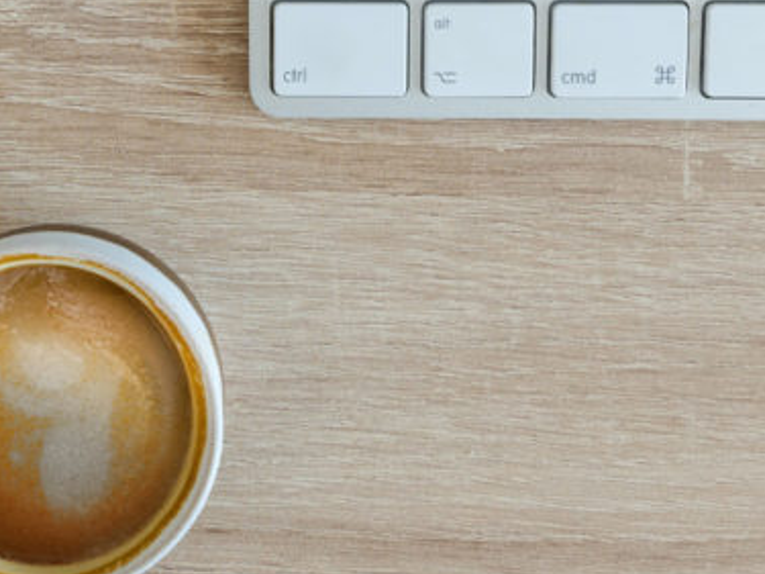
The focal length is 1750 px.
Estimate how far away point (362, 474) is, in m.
0.337
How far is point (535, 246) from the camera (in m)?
0.333
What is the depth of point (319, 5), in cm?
31.6
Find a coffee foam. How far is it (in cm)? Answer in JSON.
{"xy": [45, 413], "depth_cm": 31.8}
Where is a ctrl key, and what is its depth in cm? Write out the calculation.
Position in the image: (339, 50)
Edges: (272, 50), (406, 50)
Size in pixels = 406 − 272 = 134 px
Physical size ≈ 2.5 cm
Depth = focal length × physical size ÷ size in pixels = 1750 × 2.5 ÷ 134 = 32.6 cm
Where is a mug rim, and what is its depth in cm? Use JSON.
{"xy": [160, 301], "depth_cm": 30.4}
